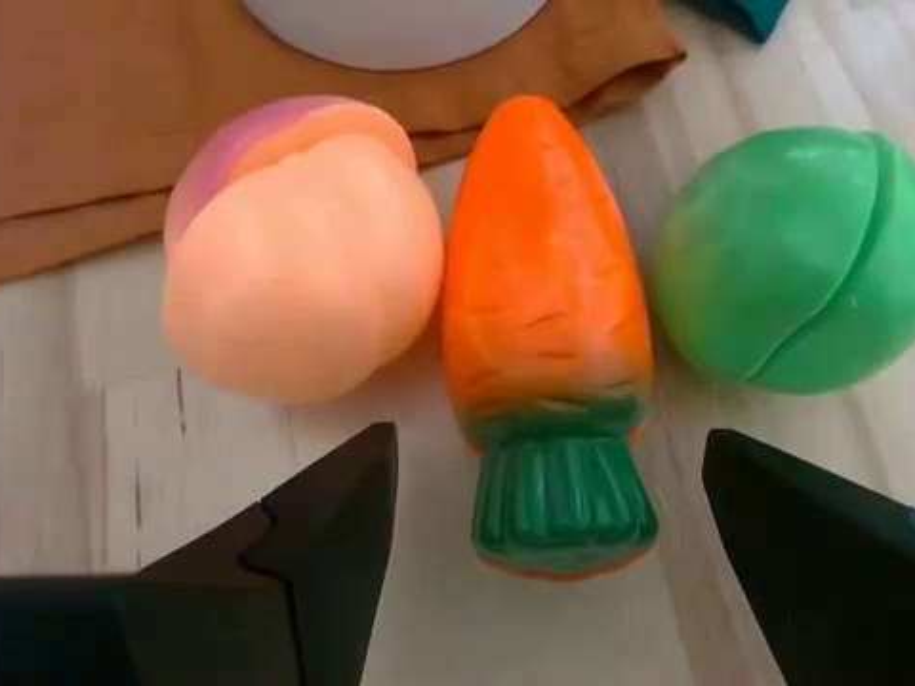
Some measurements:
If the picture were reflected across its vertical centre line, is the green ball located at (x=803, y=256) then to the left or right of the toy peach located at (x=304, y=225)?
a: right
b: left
b: left
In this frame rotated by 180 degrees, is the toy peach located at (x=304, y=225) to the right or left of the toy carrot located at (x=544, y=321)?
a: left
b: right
b: right
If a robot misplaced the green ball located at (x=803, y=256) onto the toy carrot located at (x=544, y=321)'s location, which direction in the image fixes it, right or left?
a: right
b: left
a: right
